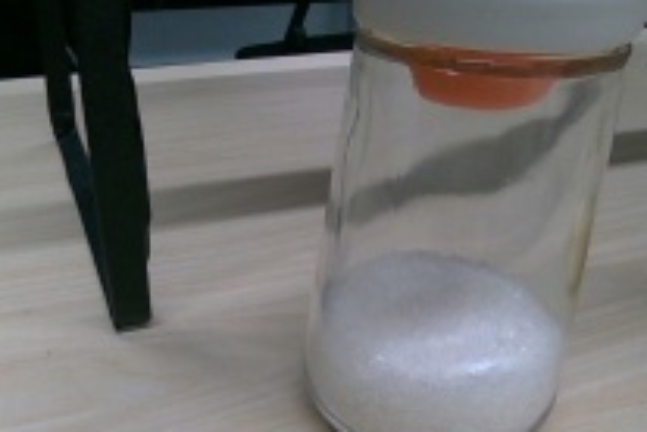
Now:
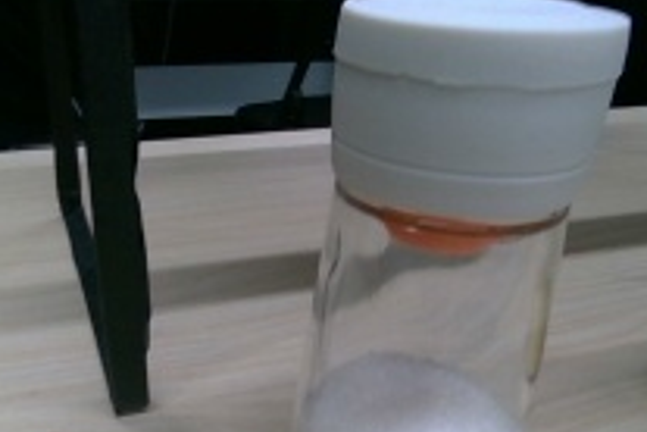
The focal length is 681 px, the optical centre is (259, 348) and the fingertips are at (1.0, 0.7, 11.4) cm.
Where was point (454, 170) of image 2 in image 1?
out of view
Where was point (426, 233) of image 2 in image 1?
[466, 75]
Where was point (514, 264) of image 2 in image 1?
[566, 115]
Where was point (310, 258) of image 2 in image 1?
[321, 174]
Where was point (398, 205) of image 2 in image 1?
[434, 40]
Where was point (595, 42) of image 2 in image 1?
out of view
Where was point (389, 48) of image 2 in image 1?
out of view
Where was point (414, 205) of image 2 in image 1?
[453, 38]
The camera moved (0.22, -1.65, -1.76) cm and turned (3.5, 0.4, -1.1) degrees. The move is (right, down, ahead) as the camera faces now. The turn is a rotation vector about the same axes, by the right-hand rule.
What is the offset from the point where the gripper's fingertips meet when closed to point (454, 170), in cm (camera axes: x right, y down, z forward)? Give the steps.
In image 1: out of view, so can't triangulate
Depth ≈ 13.0 cm
Right of the camera = (x - centre x) · depth / focal length = (454 - 259) · 13.0 / 681 = 3.7 cm
Down from the camera = (y - centre y) · depth / focal length = (170 - 348) · 13.0 / 681 = -3.4 cm
Offset = (right, down, depth) - fingertips = (3.7, -3.4, 13.0) - (1.0, 0.7, 11.4) = (2.7, -4.1, 1.6) cm
Between the fingers? no
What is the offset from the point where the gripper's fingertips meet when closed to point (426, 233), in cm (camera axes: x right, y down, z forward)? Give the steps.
In image 1: (466, 75)
Lens distortion: small
Without the rotation = (466, 75) rotated by (-3.5, -0.4, 1.1) degrees = (461, 127)
Shift in y = 127 - 233 = -106 px
Pixels from centre = 127 - 348 = -221 px
Depth = (focal length · move down - pixels from centre · move ahead) / shift = (681 · (-1.65) - (-221) · (-1.76)) / (-106) = (-1123.65 - 388.96) / (-106) = -1512.61 / (-106) = 14.3 cm
Right of the camera = (x - centre x) · depth / focal length = (426 - 259) · 14.3 / 681 = 3.5 cm
Down from the camera = (y - centre y) · depth / focal length = (233 - 348) · 14.3 / 681 = -2.4 cm
Offset = (right, down, depth) - fingertips = (3.5, -2.4, 14.3) - (1.0, 0.7, 11.4) = (2.5, -3.1, 2.9) cm
Between the fingers? no
